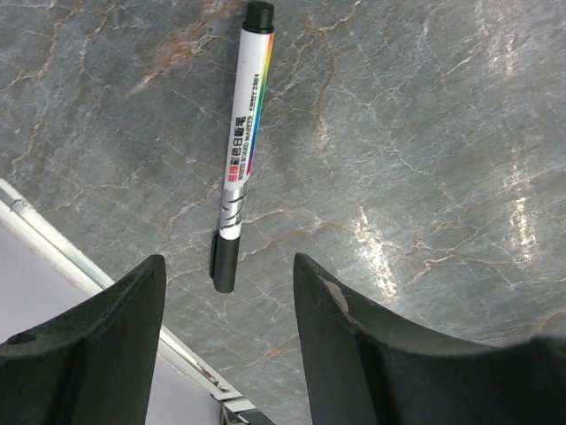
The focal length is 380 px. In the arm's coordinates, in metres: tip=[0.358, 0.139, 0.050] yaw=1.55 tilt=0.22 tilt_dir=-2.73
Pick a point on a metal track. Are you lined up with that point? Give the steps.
Metal track: pixel (29, 213)
Where the gripper would land: (234, 210)
Offset right in the picture ≈ -0.105 m
Offset up in the picture ≈ -0.013 m
Picture right, in the arm's axes = (cos(yaw), sin(yaw)) = (cos(1.55), sin(1.55)) = (0.021, 1.000)
Picture up, in the arm's axes = (-sin(yaw), cos(yaw)) = (-1.000, 0.021)
Move = offset right × picture right + offset up × picture up = -0.105 × (0.021, 1.000) + (-0.013) × (-1.000, 0.021) = (0.011, -0.105) m
Goal = tip + move = (0.358, 0.139) + (0.011, -0.105) = (0.369, 0.034) m
Distance to move = √(0.011² + (-0.105)²) = 0.106 m
Lined up (within 0.02 m)? 0.106 ≥ 0.02, so no
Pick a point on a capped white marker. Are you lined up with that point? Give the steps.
Capped white marker: pixel (242, 150)
Where the gripper would land: (234, 210)
Offset right in the picture ≈ 0.003 m
Offset up in the picture ≈ 0.033 m
Picture right, in the arm's axes = (cos(yaw), sin(yaw)) = (cos(1.55), sin(1.55)) = (0.021, 1.000)
Picture up, in the arm's axes = (-sin(yaw), cos(yaw)) = (-1.000, 0.021)
Move = offset right × picture right + offset up × picture up = 0.003 × (0.021, 1.000) + 0.033 × (-1.000, 0.021) = (-0.033, 0.004) m
Goal = tip + move = (0.358, 0.139) + (-0.033, 0.004) = (0.325, 0.143) m
Distance to move = √((-0.033)² + 0.004²) = 0.033 m
Lined up (within 0.02 m)? 0.033 ≥ 0.02, so no
